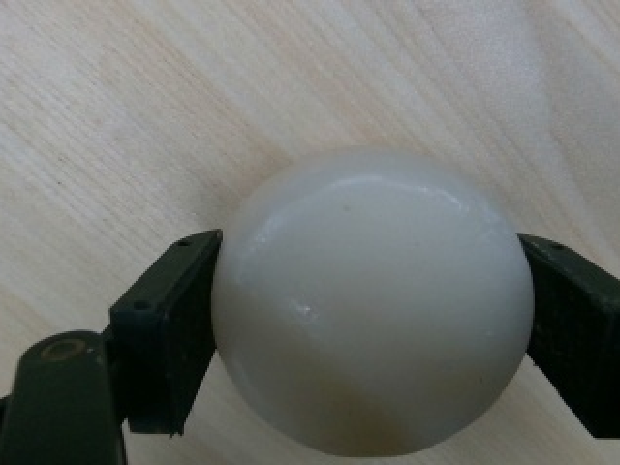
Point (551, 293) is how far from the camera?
It's 0.080 m away.
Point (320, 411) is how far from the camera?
It's 0.083 m away.
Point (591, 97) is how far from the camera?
It's 0.106 m away.
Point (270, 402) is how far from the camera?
It's 0.085 m away.
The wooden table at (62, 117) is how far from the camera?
It's 0.110 m away.
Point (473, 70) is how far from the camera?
It's 0.105 m away.
